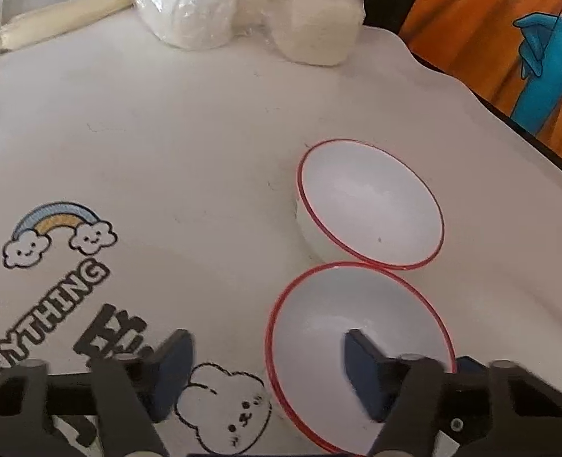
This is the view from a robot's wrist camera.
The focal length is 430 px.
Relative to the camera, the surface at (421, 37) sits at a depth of 67.8 centimetres.
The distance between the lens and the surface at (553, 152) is 68.4 centimetres.
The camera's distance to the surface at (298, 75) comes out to 35.3 centimetres.
